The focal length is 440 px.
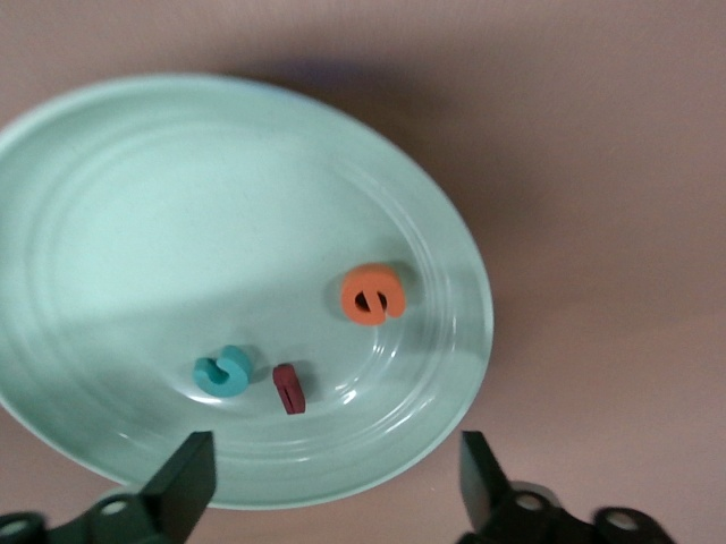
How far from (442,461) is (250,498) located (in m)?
0.103

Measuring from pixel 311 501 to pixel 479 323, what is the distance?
4.82 inches

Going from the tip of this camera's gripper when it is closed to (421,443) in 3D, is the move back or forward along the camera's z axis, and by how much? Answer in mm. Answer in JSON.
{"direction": "forward", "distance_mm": 33}

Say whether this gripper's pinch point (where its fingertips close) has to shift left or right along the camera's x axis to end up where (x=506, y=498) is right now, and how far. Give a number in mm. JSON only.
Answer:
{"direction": "right", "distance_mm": 46}

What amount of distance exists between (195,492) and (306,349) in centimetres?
7.2

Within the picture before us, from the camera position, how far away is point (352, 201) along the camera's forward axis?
15.7 centimetres

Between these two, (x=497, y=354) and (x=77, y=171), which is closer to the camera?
(x=77, y=171)

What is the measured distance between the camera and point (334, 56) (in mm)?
140

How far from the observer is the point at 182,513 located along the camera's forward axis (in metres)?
0.124

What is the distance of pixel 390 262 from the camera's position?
0.556ft

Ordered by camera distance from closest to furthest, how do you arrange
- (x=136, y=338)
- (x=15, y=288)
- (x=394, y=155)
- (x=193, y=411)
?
(x=394, y=155)
(x=15, y=288)
(x=136, y=338)
(x=193, y=411)

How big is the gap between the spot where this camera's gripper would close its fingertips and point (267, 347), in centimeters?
5.2

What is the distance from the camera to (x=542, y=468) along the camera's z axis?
0.249 m

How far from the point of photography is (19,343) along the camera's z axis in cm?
16.9

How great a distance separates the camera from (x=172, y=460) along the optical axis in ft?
0.422

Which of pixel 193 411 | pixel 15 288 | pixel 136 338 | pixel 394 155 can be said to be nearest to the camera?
pixel 394 155

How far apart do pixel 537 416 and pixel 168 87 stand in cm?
21.8

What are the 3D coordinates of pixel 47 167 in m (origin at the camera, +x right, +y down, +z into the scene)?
(-0.103, -0.035, 0.140)

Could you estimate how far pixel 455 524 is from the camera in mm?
271

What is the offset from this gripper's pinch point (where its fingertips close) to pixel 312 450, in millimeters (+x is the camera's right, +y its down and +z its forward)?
(-16, 22, 48)

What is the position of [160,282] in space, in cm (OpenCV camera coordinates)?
(-8.1, 0.2, 17.2)

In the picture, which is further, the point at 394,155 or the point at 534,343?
the point at 534,343

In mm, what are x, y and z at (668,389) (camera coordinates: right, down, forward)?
(155, 58, 223)

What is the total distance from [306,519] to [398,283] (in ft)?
0.580

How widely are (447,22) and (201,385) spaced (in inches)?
6.73

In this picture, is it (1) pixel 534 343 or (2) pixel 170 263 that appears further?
(1) pixel 534 343

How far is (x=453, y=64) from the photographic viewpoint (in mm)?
143
